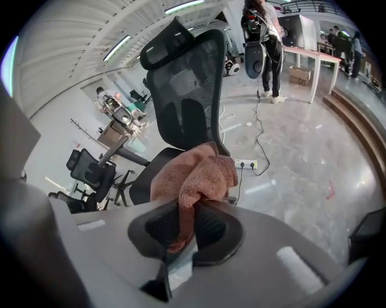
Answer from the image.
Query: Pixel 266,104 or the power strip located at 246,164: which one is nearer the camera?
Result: the power strip located at 246,164
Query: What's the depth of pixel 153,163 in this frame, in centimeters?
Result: 62.8 cm
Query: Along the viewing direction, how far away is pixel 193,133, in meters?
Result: 0.455 m
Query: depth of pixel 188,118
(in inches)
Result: 17.0 in
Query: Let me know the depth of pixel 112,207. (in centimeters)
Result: 122.5 cm
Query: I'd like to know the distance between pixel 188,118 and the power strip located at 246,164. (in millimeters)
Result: 680 mm
